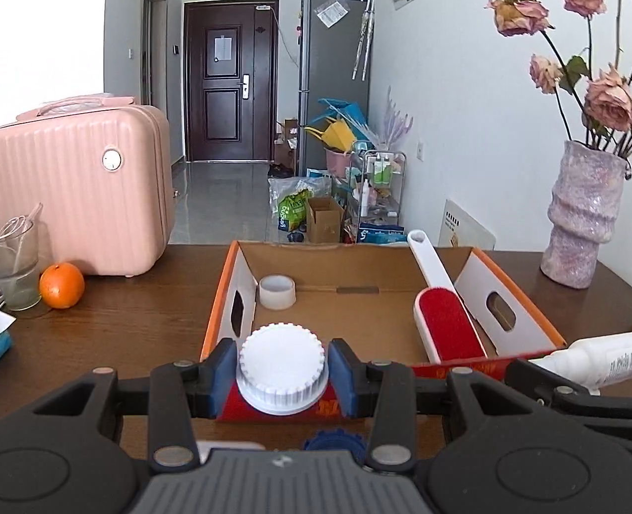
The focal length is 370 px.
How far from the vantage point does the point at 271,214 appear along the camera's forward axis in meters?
2.996

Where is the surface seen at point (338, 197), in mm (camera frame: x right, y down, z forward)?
(160, -408, 2553)

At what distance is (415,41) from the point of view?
5.827ft

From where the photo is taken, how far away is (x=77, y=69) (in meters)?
2.025

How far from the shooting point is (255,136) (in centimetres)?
454.5

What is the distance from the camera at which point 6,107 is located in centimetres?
199.1

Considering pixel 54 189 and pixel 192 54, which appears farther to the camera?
pixel 192 54

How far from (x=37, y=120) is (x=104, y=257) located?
8.75 inches

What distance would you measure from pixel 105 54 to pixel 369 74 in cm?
206.1

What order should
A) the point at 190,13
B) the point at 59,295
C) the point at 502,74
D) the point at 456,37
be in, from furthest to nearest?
1. the point at 190,13
2. the point at 456,37
3. the point at 502,74
4. the point at 59,295

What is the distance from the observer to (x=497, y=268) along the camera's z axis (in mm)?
436

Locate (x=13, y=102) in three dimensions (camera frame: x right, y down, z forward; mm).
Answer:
(-2320, -1216, 1992)

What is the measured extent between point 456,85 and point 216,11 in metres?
3.743

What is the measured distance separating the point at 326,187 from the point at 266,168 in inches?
72.56

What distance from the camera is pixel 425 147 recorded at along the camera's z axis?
5.871 ft

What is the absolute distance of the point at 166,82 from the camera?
11.412 ft

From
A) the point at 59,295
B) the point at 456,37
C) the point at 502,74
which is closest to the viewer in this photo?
the point at 59,295

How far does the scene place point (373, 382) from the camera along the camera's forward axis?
10.2 cm

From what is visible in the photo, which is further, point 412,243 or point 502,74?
point 502,74

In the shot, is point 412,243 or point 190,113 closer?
point 412,243

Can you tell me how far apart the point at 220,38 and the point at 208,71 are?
1.471 feet

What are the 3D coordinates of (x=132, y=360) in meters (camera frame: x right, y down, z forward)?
(-0.190, 0.110, 0.346)

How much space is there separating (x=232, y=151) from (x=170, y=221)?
14.255ft
